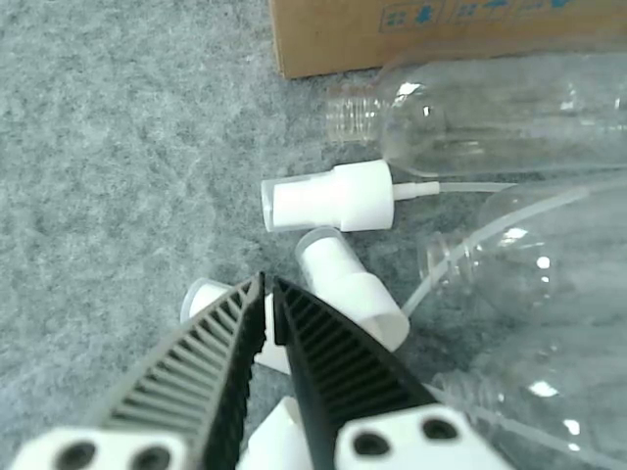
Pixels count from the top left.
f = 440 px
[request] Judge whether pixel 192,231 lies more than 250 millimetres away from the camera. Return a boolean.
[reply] false
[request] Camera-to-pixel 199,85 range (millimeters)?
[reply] 170 millimetres
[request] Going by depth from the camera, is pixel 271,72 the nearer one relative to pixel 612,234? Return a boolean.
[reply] false
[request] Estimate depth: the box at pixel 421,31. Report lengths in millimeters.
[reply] 153 millimetres
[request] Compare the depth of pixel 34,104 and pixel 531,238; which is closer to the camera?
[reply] pixel 531,238
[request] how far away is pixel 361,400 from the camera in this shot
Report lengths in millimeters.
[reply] 88 millimetres
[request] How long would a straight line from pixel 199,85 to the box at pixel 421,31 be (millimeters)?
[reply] 84 millimetres
